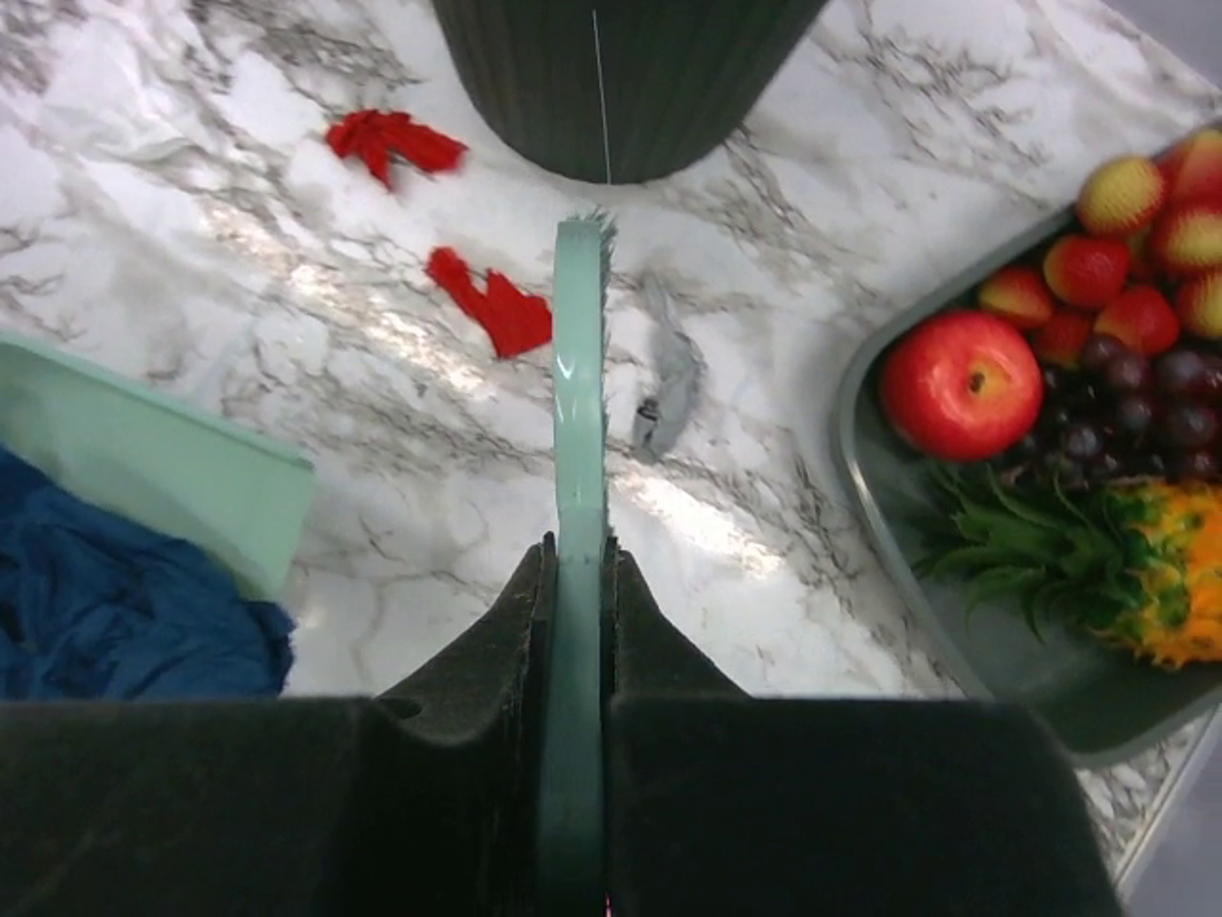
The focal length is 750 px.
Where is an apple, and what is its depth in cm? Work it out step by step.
Position in the image: (961, 386)
Edges: (921, 326), (1003, 450)
Apparent size = √((1003 − 921)² + (450 − 326)²) = 149 px
True size ≈ 7.4 cm
Depth = focal length × true size ÷ apparent size = 750 × 7.4 ÷ 149 = 37.2 cm
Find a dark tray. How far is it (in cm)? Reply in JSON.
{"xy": [1110, 705], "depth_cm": 40.6}
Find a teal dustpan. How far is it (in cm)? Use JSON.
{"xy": [138, 453], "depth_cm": 23.2}
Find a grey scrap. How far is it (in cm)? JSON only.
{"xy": [663, 411], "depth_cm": 40.3}
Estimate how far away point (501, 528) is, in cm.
41.4
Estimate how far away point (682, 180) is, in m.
0.429
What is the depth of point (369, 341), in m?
0.411
